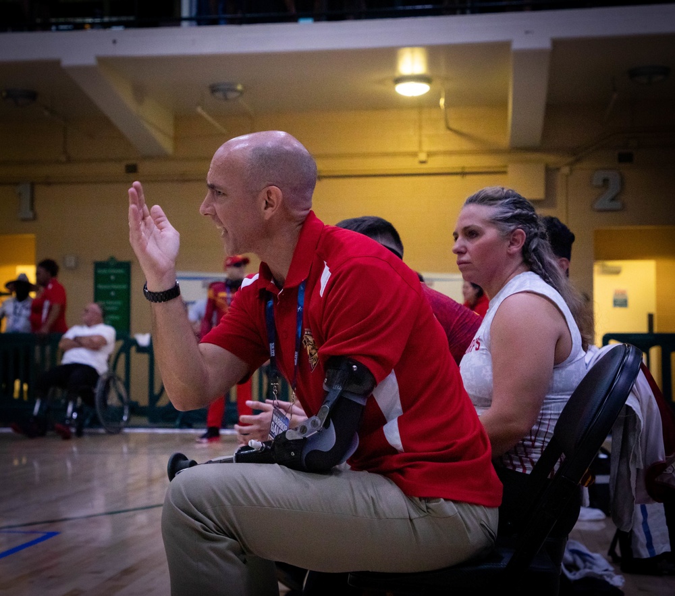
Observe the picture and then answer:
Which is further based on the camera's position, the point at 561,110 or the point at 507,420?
the point at 561,110

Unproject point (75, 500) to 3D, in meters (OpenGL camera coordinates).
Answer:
(-1.63, -1.25, -4.69)

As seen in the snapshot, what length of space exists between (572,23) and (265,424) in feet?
23.6

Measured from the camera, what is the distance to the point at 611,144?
9945 mm

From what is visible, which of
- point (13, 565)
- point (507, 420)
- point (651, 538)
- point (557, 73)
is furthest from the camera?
point (557, 73)

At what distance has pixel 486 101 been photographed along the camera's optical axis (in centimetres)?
995

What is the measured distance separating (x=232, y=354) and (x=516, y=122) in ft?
26.9

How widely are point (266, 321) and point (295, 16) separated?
7.42 meters

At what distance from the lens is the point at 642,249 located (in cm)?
1211

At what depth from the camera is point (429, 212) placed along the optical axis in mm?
10305

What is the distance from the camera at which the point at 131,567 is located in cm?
320

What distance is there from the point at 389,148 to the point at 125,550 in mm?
7834

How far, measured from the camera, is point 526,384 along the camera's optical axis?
1700 millimetres

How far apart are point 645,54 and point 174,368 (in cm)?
797

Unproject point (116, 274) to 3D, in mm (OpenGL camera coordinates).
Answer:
(-3151, 332, -10781)

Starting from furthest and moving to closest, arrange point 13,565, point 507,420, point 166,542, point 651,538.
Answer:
1. point 13,565
2. point 651,538
3. point 507,420
4. point 166,542

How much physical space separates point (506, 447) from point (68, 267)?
10155 millimetres

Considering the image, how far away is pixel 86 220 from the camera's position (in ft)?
36.0

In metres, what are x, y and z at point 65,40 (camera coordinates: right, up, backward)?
(-3.06, 2.89, -8.51)

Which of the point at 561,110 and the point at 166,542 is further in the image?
the point at 561,110

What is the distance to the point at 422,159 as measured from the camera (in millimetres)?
10289

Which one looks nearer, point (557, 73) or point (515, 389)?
point (515, 389)

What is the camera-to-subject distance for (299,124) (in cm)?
1062
